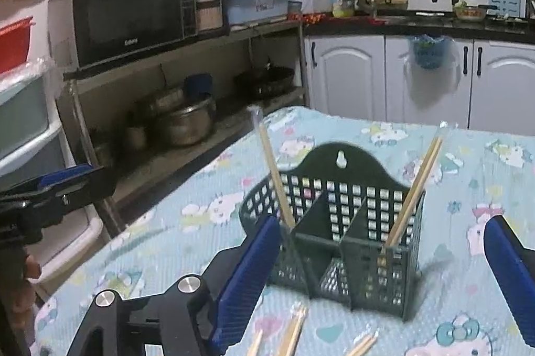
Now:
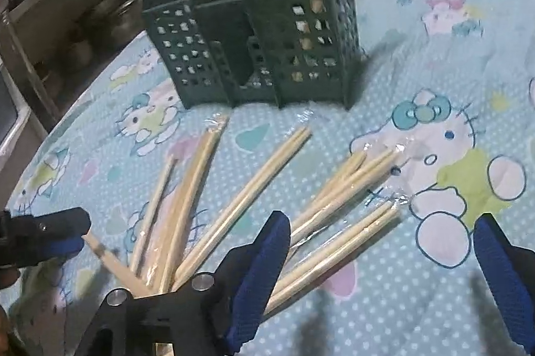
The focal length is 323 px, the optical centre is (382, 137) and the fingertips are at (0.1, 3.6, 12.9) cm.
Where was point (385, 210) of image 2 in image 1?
out of view
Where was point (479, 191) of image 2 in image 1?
out of view
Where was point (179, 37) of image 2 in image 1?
[278, 254]
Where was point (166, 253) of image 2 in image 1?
out of view
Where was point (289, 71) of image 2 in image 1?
[363, 286]
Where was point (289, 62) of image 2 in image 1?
[364, 279]
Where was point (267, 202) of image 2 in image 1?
out of view
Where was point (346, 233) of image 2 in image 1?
out of view
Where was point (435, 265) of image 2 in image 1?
out of view
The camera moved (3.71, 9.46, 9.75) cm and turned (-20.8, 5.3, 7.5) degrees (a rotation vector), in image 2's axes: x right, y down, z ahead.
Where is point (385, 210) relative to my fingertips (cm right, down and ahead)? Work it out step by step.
Same point in image 1: out of view, so can't triangulate
Depth ~ 17.4 cm
Right of the camera = (x - centre x) * depth / focal length = (385 - 382) * 17.4 / 323 = 0.2 cm
Down from the camera = (y - centre y) * depth / focal length = (210 - 137) * 17.4 / 323 = 3.9 cm
Offset = (right, down, depth) - fingertips = (0.2, 3.9, 17.4) - (0.1, 3.6, 12.9) = (0.1, 0.3, 4.5) cm
Would the fingertips close on that exact spot? no
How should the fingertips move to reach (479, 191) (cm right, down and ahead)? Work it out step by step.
Same point in image 1: out of view, so can't triangulate
Depth ~ 18.4 cm
Right of the camera ~ 5.8 cm
Down from the camera ~ 3.2 cm
Offset = (right, down, depth) - fingertips = (5.8, 3.2, 18.4) - (0.1, 3.6, 12.9) = (5.7, -0.4, 5.5) cm
Would the fingertips close on that exact spot? no
